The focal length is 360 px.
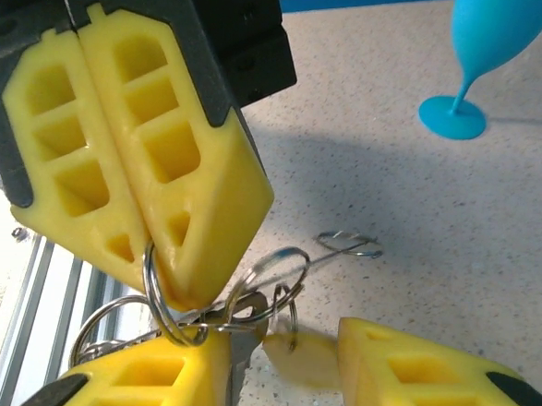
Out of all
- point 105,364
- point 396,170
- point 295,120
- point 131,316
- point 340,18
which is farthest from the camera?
point 340,18

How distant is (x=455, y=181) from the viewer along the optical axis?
0.355 metres

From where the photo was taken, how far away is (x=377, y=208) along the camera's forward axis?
13.38 inches

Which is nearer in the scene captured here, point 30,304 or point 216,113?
point 216,113

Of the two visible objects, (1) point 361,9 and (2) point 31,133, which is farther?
(1) point 361,9

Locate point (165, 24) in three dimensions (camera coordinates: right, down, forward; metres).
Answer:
(-0.023, -0.038, 0.078)

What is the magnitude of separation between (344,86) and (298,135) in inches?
4.19

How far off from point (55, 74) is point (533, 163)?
0.427 metres

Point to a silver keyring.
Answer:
[165,332]

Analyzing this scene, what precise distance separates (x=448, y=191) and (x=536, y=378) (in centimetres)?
16.8

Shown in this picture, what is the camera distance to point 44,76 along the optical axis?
0.263 feet

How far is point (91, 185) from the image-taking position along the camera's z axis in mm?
78

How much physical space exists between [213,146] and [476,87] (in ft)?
1.559

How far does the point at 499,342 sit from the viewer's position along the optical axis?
263 millimetres

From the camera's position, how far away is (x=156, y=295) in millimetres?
68

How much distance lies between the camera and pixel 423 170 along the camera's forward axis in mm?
365

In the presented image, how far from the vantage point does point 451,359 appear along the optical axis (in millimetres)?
67

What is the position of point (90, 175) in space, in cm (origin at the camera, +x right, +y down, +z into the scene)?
(-3.8, -0.6, 7.7)
